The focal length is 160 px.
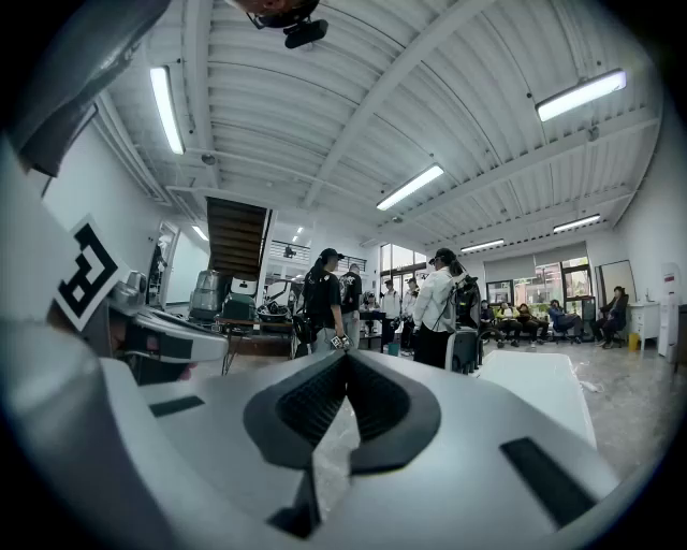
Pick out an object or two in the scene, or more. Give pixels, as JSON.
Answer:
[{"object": "white ribbed ceiling", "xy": [321, 97]}]

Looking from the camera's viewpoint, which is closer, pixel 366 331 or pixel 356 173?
pixel 356 173

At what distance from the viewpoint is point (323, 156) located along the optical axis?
2003mm

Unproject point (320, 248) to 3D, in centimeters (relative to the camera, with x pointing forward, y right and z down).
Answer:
(327.6, -50.9, -46.1)

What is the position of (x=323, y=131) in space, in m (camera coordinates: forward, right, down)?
(1.619, -0.265, -1.708)

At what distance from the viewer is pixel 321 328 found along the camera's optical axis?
1.430m

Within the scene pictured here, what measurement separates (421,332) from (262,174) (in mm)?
3190

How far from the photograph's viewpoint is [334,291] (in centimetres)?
146.8

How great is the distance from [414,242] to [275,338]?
14.361 feet

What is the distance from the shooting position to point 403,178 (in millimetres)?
2318

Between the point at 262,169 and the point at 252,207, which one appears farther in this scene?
the point at 252,207

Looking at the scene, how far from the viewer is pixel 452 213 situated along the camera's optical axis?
2987 millimetres

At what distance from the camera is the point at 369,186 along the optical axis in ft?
8.485

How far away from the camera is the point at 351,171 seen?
7.476ft

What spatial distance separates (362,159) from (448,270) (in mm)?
1877

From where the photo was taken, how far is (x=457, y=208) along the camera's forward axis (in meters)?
2.810

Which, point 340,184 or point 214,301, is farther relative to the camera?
point 214,301

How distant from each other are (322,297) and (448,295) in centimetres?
105.8
